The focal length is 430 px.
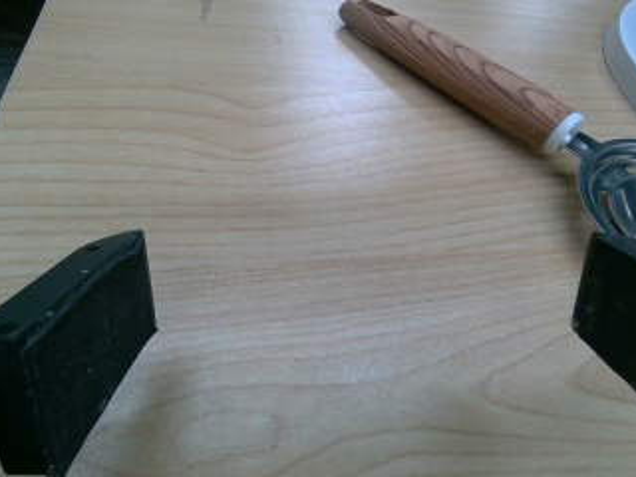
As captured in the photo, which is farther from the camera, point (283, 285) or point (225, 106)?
point (225, 106)

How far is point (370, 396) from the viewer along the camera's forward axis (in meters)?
0.11

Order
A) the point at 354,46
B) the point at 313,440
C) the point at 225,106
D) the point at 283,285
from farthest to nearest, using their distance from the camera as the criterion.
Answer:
the point at 354,46 > the point at 225,106 > the point at 283,285 > the point at 313,440

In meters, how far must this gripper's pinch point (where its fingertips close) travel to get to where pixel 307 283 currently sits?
0.02

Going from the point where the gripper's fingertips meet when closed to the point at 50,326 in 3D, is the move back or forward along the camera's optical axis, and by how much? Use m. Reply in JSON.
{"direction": "back", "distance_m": 0.054}

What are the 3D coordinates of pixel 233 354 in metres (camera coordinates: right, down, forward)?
(-0.022, 0.030, 0.111)

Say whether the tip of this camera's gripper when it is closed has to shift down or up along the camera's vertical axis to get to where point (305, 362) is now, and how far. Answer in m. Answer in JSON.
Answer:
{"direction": "down", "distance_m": 0.030}

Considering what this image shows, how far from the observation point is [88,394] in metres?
0.07

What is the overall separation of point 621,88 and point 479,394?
0.18 m

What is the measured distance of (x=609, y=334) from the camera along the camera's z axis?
82 millimetres

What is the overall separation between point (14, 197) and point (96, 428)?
0.258 feet

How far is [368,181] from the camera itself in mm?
153

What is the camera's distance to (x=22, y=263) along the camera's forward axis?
120mm

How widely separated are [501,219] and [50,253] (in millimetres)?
143

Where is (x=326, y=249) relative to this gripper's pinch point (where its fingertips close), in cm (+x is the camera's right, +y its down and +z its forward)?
(-0.7, 0.1, 2.3)

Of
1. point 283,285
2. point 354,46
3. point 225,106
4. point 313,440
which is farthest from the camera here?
point 354,46

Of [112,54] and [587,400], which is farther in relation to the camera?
[112,54]

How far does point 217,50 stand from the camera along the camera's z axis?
0.19 m

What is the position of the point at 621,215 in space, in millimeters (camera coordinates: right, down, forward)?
(100, -8, 142)

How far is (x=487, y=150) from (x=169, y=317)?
13.3cm

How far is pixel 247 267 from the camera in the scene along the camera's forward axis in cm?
12.7

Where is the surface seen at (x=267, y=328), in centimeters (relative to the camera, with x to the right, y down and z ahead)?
(-1.4, 2.4, 11.7)

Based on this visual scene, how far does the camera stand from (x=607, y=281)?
0.267 feet

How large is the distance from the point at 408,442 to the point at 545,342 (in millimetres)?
52

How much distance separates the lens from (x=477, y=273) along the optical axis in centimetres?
13.5

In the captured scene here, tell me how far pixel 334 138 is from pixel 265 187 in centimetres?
3.7

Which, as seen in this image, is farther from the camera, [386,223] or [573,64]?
[573,64]
